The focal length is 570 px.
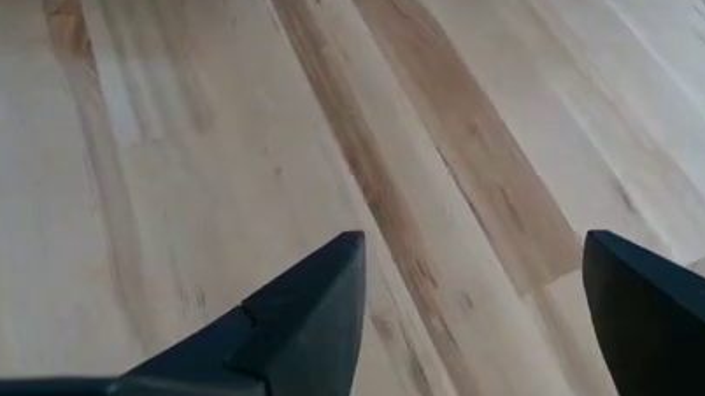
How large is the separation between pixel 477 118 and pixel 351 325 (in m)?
0.211

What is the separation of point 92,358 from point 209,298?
0.040m

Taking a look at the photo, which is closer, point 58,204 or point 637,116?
point 58,204

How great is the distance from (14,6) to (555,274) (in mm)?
273

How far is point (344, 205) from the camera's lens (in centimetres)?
24.7

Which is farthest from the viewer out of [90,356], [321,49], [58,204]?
[321,49]

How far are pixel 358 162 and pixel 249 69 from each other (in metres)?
0.071

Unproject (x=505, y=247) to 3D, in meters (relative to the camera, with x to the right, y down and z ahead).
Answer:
(0.069, 0.022, 0.248)

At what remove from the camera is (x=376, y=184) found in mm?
255

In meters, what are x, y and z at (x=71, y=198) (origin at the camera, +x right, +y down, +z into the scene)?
(-0.105, 0.000, 0.230)

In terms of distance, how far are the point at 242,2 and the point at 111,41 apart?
67mm

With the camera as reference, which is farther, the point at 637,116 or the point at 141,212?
the point at 637,116

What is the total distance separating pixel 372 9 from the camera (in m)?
0.315

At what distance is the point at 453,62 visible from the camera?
30.4cm

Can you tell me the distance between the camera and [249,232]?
0.768ft

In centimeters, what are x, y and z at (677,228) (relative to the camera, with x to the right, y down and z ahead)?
(16.4, 1.6, 26.8)

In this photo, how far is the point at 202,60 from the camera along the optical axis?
0.905 feet

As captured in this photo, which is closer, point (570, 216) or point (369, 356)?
point (369, 356)

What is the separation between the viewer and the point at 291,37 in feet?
0.960

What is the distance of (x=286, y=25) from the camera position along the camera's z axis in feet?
0.974

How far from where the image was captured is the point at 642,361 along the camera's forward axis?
0.262 feet

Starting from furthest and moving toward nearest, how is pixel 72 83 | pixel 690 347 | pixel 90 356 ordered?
pixel 72 83 > pixel 90 356 > pixel 690 347

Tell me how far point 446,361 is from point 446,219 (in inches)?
2.44
